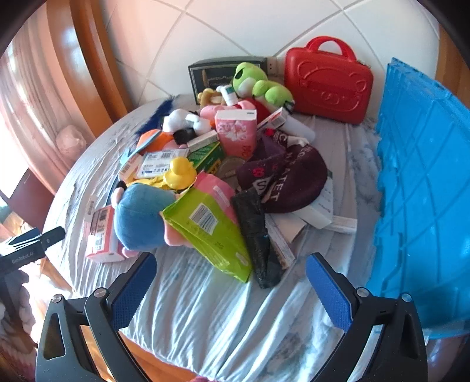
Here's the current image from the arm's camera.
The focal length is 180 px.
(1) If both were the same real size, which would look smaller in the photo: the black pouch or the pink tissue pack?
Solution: the pink tissue pack
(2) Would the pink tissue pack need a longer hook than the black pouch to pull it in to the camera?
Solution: yes
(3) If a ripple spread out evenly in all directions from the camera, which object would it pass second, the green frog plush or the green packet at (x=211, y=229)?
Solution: the green frog plush
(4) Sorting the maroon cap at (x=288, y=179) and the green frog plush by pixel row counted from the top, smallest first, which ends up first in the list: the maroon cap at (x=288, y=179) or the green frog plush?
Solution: the green frog plush
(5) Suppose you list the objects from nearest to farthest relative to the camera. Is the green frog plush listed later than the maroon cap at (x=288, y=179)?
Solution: yes
